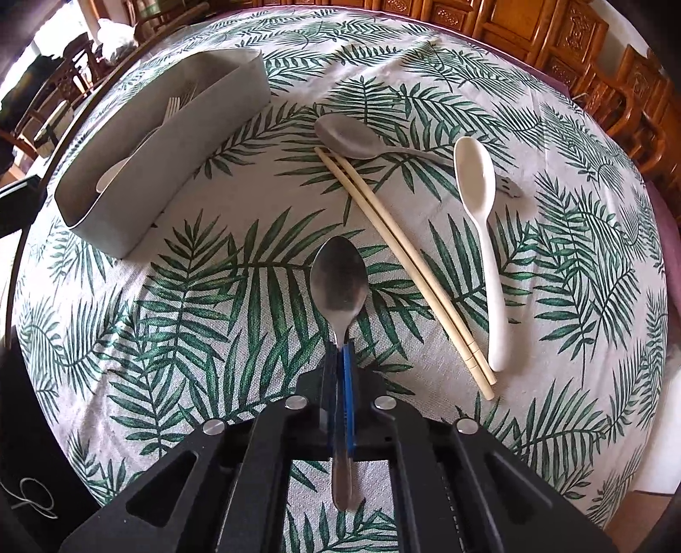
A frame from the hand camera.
The depth of the grey bin at pixel x=141, y=169 is twelve centimetres.
Of the grey spoon at pixel x=350, y=136 and the steel spoon at pixel x=339, y=282, the one with the larger depth is the grey spoon.
Checking the spot at x=339, y=131 against the leaf-print cloth at pixel x=191, y=323, the one with less depth is the leaf-print cloth at pixel x=191, y=323.
The distance separating the white spoon at pixel x=476, y=179 and the leaf-print cloth at pixel x=191, y=323 is roughly twenty centimetres.
The white spoon at pixel x=476, y=179 lies at roughly fifteen centimetres from the camera.
The spot at x=220, y=89 appears at a camera distance of fourteen centimetres.
